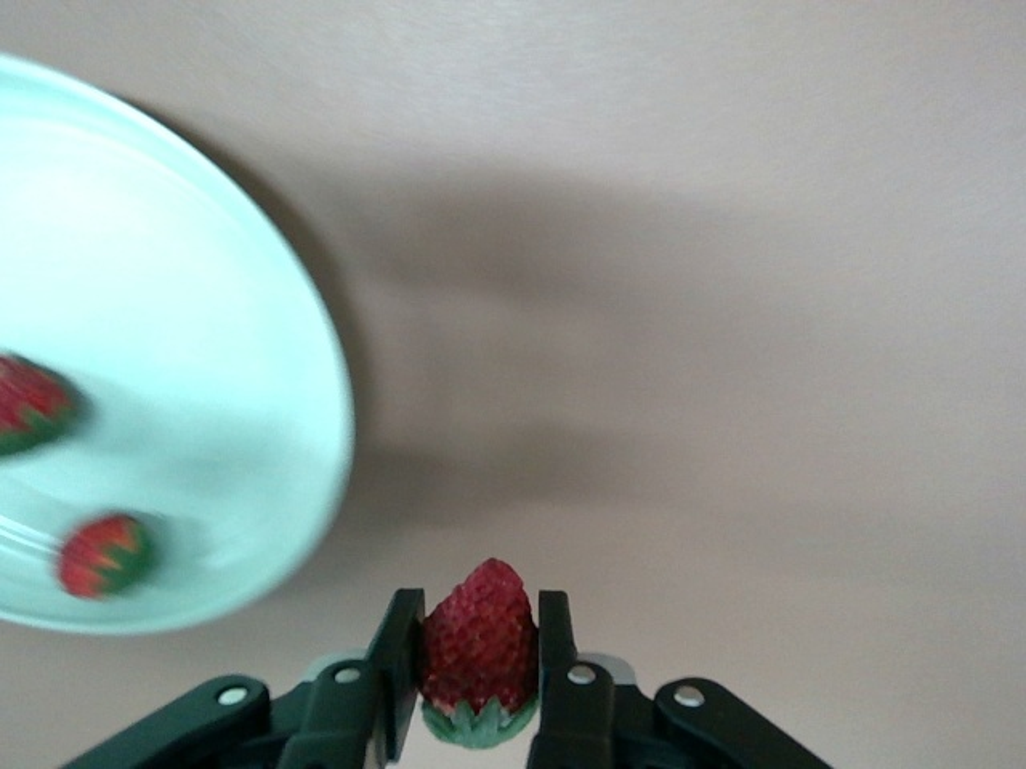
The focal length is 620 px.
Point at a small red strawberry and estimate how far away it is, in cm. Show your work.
Pixel: (105, 556)
Edge pixels: (87, 523), (120, 590)
Span in the image = √((120 - 87)² + (590 - 523)²) = 75 px
True span ≈ 2.9 cm
Depth = focal length · true span / span in the image = 620 · 2.9 / 75 = 24.0 cm
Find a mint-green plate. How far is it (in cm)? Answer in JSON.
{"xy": [151, 284], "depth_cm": 20.8}
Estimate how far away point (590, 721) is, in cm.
9.9
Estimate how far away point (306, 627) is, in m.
0.273
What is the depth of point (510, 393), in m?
0.233
